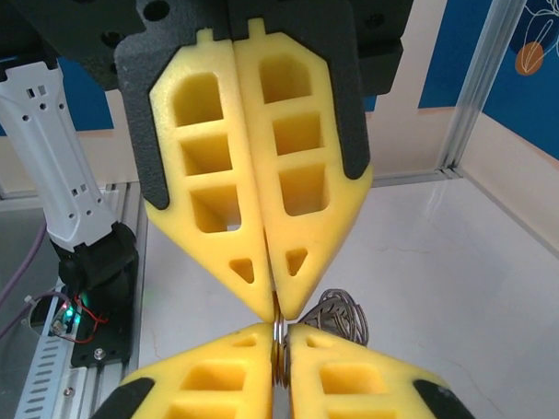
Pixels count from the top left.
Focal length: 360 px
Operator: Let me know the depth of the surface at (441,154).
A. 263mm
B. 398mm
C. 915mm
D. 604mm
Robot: C
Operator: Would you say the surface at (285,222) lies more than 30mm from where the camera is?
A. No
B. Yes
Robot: B
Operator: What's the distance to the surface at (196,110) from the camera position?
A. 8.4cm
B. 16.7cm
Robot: A
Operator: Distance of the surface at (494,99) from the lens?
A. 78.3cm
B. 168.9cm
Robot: A
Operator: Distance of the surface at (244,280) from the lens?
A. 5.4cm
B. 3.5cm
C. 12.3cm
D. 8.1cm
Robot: D
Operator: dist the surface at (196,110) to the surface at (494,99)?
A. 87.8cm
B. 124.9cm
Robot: A
